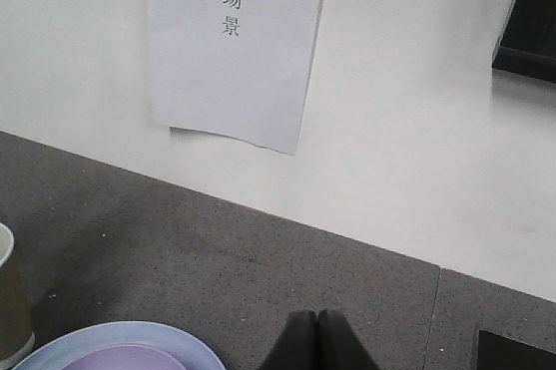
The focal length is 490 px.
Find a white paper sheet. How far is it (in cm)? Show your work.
Position in the image: (236, 69)
Edges: (150, 77), (308, 77)
Span in the image = 308 - 150 = 158 px
Physical span ≈ 21.6 cm
Distance = focal length * physical span / span in the image = 490 * 21.6 / 158 = 67.0 cm
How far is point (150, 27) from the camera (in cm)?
62.7
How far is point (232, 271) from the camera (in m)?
0.664
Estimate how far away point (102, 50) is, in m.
0.699
